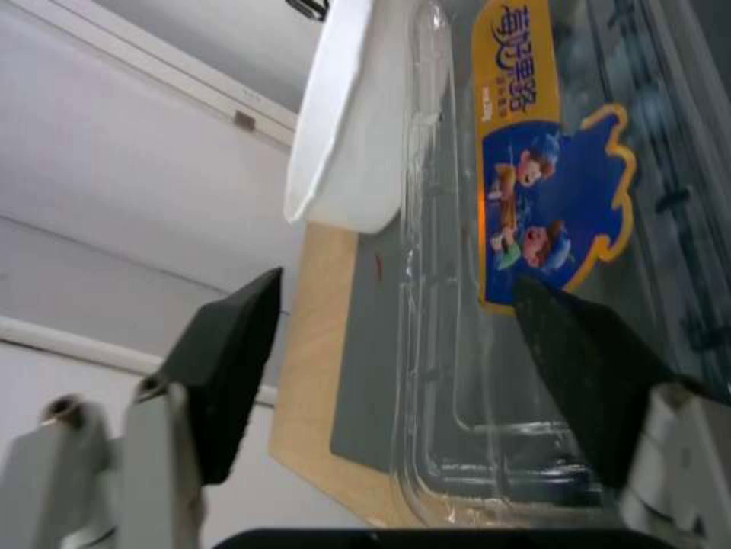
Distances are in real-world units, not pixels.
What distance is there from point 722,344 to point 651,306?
0.025 metres

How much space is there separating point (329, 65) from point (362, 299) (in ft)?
0.728

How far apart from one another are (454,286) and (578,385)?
0.174 meters

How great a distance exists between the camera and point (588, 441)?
0.096 m

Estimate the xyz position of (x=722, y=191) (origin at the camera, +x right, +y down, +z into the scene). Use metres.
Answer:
(0.130, -0.024, 0.132)

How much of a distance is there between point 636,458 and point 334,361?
1.364 ft

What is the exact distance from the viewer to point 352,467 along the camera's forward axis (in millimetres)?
363

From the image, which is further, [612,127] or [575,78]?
[575,78]

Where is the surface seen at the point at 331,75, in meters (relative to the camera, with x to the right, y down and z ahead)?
(-0.042, -0.189, 0.456)

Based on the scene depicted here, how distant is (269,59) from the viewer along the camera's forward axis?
0.883 metres

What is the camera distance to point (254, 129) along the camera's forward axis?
2.709 ft

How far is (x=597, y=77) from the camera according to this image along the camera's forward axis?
0.634 feet

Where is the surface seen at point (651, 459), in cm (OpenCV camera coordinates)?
(6.4, 3.0, 8.1)

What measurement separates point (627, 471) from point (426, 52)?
273 millimetres

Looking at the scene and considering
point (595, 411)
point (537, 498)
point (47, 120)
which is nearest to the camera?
point (595, 411)

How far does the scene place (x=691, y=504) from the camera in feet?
0.233

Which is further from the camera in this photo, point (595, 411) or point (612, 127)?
point (612, 127)

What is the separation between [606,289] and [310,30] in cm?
79.6

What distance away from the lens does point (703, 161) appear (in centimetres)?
13.9

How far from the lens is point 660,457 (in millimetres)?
79

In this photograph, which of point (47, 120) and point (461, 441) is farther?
point (47, 120)

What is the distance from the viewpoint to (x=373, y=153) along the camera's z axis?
29.5 cm

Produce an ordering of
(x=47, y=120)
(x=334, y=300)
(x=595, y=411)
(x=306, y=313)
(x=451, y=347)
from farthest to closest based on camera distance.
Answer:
(x=47, y=120), (x=306, y=313), (x=334, y=300), (x=451, y=347), (x=595, y=411)
